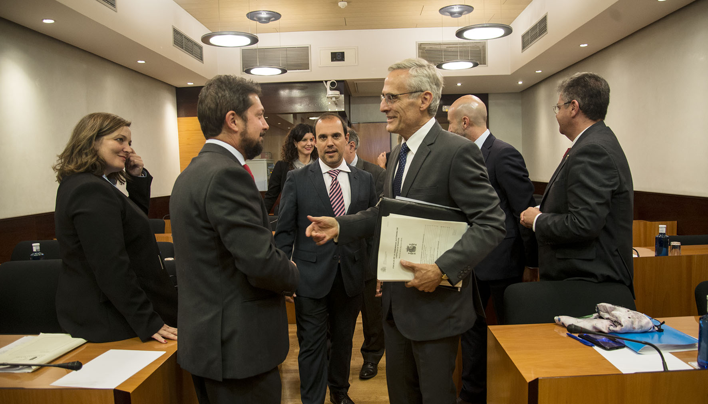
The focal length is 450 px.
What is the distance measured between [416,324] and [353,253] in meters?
0.94

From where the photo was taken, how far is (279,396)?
1.65 metres

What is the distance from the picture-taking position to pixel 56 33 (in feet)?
16.9

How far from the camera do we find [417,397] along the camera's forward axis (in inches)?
74.0

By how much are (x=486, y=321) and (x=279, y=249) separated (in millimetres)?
1800

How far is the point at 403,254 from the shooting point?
5.34ft

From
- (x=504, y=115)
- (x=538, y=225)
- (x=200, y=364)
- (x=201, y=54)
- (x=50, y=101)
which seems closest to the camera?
(x=200, y=364)

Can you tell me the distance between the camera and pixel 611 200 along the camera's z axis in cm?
201

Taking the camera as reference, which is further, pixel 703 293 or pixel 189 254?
pixel 703 293

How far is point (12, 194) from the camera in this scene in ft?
15.6

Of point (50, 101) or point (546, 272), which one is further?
point (50, 101)

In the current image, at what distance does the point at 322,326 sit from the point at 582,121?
5.69 ft

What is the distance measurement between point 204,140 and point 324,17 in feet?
10.5

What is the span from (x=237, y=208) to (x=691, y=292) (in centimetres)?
338

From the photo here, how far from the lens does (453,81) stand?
8797 mm

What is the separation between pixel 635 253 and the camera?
131 inches

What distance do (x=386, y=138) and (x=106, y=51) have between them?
568 cm

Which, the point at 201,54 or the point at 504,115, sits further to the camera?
the point at 504,115

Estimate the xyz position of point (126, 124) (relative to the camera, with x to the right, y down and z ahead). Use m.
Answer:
(-0.98, -0.33, 1.92)

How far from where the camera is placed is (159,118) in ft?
26.2

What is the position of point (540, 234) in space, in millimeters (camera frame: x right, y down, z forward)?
(883, 155, 2121)

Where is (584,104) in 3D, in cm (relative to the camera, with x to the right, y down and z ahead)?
(112, -47, 218)

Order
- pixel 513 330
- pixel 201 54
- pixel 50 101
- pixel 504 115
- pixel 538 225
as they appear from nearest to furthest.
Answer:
pixel 513 330 < pixel 538 225 < pixel 50 101 < pixel 201 54 < pixel 504 115
